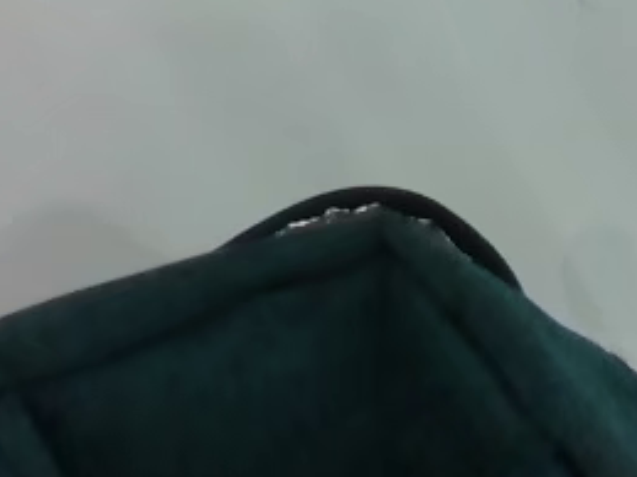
range to the surface at 559,311:
586 mm.
range to the surface at 104,1:
472 mm.
nearer to lens (the surface at 375,146 / the surface at 559,163):
The surface at 375,146.
camera-to-surface at 232,193 distance:
477 mm.
dist the surface at 131,234 to the surface at 232,193:
50 mm.
viewer distance to the surface at 202,131:
478 mm.
the surface at 375,146 to the surface at 559,311 straight line:
105 mm.
